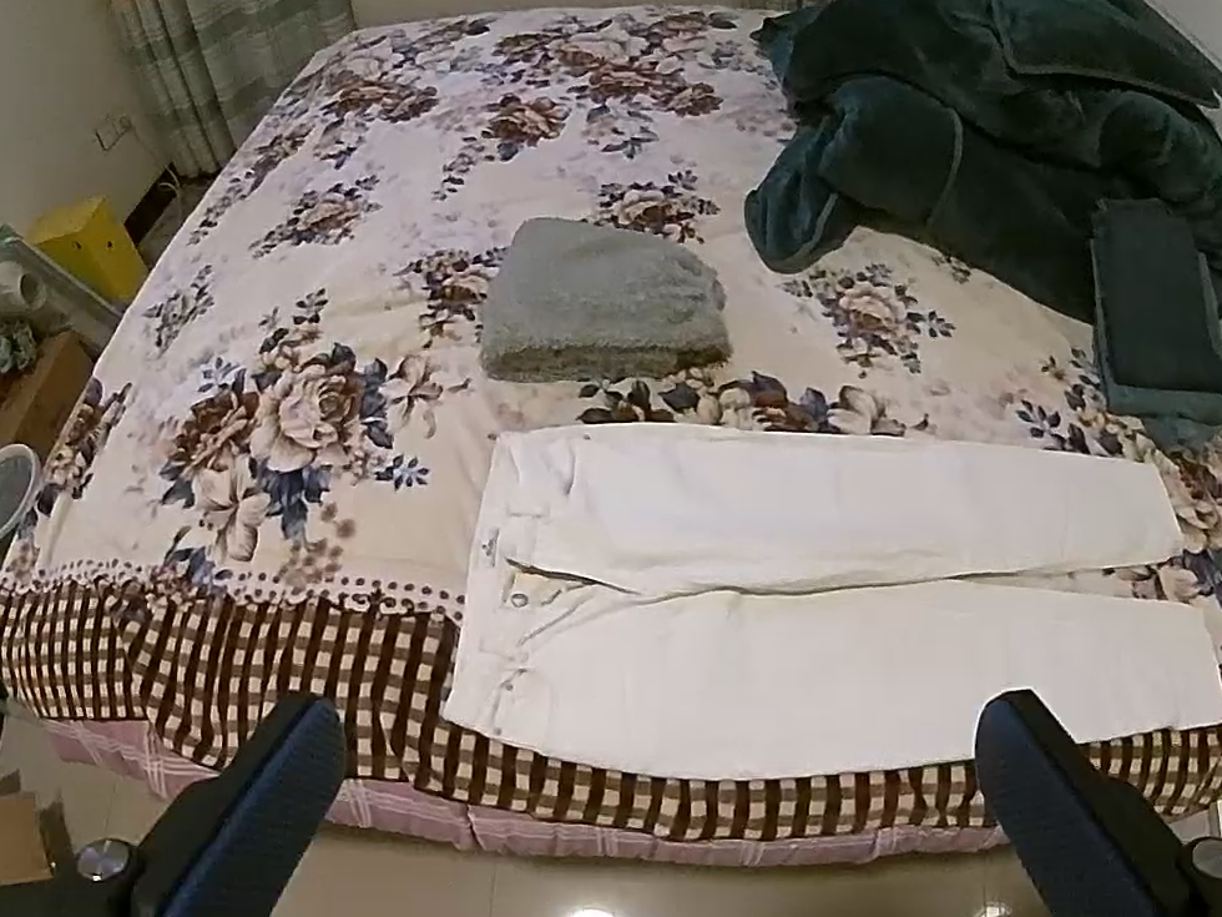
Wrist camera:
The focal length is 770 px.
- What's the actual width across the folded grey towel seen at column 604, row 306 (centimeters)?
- roughly 30.3cm
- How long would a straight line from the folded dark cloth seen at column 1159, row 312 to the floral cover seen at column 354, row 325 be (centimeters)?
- ~114.7cm
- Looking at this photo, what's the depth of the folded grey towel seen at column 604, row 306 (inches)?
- Roughly 36.2in from the viewpoint.
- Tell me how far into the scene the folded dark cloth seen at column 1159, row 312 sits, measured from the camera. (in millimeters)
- Depth: 903mm.
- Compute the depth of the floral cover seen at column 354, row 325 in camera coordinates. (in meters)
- 1.012m.
